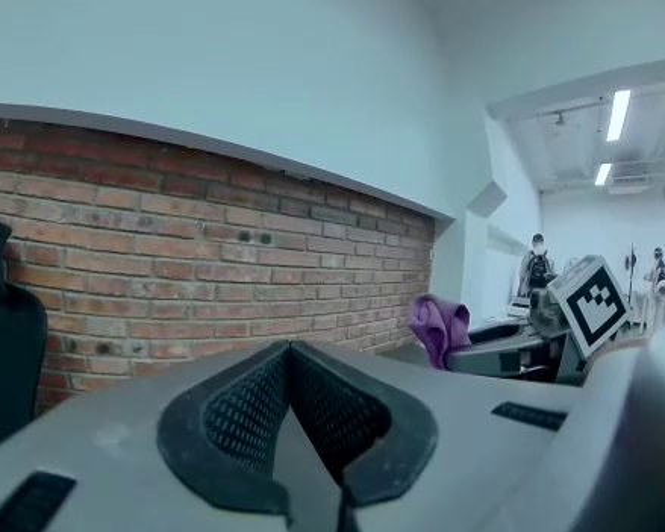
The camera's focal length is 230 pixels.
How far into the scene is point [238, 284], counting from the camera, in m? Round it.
0.65 m
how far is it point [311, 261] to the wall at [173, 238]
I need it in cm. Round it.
46 cm
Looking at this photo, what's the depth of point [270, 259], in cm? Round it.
71 cm
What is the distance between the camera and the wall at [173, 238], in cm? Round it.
51 cm
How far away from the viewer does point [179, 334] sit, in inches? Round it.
22 in
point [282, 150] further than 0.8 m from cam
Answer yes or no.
no
